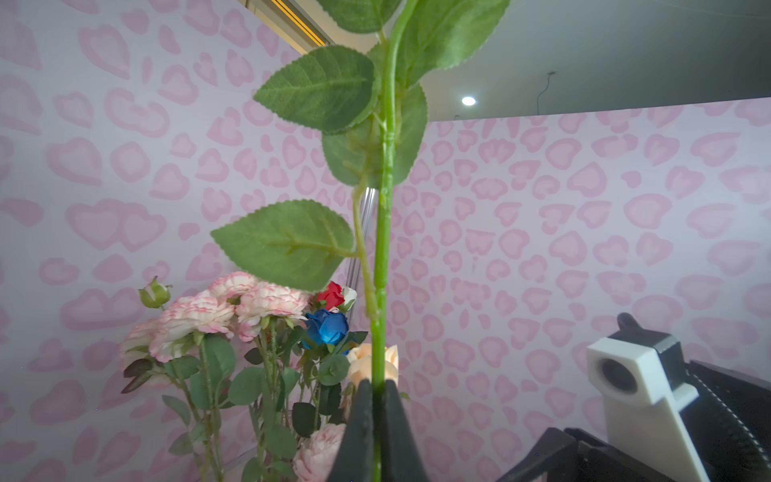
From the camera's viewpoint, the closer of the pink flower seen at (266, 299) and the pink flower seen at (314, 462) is the pink flower seen at (314, 462).
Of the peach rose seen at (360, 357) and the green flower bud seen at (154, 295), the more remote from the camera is the green flower bud.
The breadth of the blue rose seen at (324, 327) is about 52 mm.
